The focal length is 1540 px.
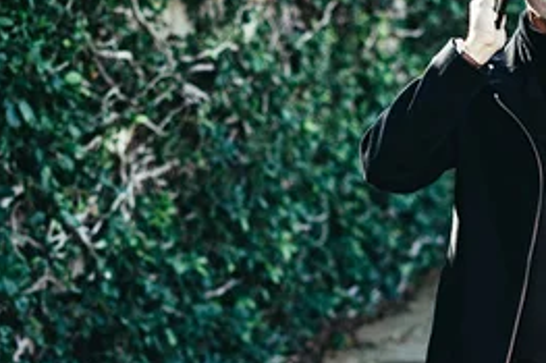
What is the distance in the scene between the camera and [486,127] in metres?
3.29

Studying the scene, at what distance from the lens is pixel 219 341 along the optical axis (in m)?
6.73

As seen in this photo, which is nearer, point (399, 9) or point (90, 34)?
point (90, 34)

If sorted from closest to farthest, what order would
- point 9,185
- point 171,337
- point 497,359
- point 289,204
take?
1. point 497,359
2. point 9,185
3. point 171,337
4. point 289,204

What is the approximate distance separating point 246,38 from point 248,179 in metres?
0.62

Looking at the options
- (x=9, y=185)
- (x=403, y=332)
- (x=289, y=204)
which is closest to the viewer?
(x=9, y=185)

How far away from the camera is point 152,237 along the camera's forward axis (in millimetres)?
6087

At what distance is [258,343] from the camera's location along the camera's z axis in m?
7.20

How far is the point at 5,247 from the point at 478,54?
2.34m

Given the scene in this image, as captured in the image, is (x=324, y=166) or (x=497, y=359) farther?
(x=324, y=166)

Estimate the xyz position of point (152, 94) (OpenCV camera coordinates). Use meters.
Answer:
(-0.48, -0.34, 6.17)

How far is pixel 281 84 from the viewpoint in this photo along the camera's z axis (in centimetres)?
715

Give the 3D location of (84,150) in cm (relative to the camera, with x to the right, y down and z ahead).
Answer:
(-67, -11, 553)

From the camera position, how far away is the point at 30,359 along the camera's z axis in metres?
5.32

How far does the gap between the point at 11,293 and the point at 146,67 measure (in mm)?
1384

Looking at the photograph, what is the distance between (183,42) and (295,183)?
126cm

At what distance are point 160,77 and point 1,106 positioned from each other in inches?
48.1

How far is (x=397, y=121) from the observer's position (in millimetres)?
3229

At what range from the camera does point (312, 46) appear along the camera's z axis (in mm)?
7725

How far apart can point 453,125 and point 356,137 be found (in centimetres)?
499

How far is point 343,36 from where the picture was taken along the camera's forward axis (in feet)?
27.2

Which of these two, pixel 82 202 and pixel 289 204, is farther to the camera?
pixel 289 204

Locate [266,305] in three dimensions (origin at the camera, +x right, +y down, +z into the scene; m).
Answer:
(-0.03, 0.60, 7.37)
